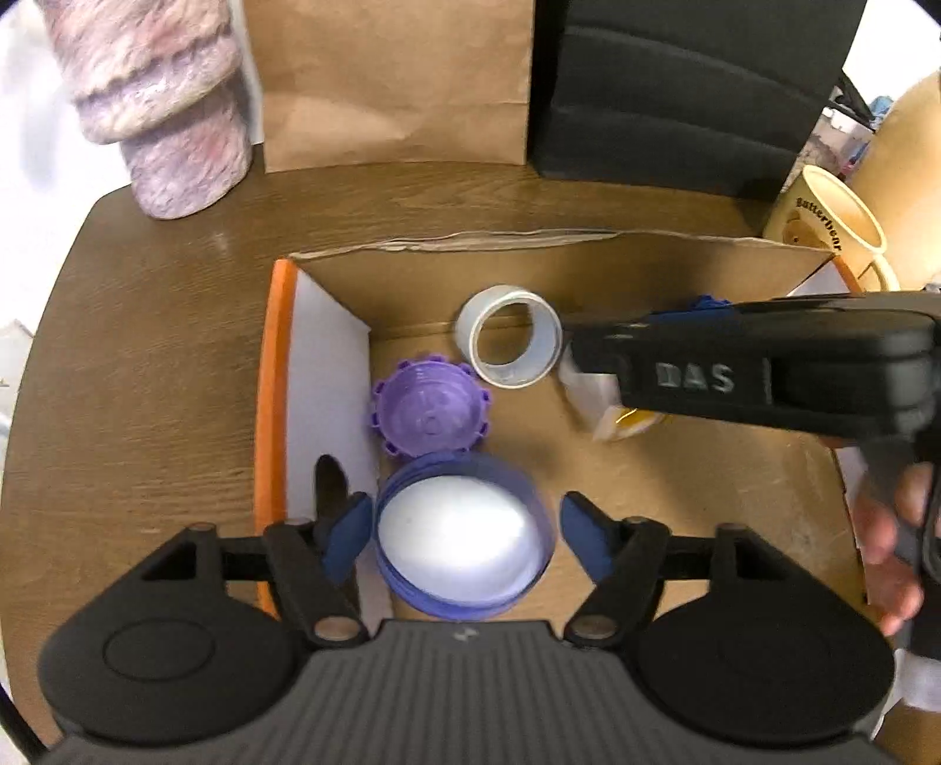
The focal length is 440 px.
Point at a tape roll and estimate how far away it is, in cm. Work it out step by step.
Location: (544, 349)
Opposite edges: (477, 293), (543, 376)
Span in pixels = sqrt((543 - 477)^2 + (376 - 293)^2) = 106 px
Real span ≈ 5.0 cm
Depth = focal length * real span / span in pixels = 440 * 5.0 / 106 = 20.8 cm
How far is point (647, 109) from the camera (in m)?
0.253
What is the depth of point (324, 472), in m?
0.157
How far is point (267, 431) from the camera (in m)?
0.133
